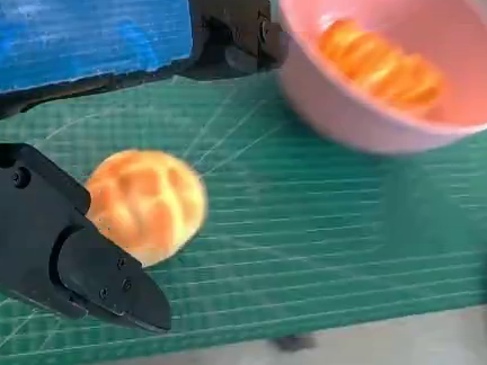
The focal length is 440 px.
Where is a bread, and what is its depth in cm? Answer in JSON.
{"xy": [147, 195], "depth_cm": 25.8}
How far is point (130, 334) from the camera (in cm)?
26.0
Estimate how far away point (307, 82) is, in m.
0.30
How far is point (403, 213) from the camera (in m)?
0.35
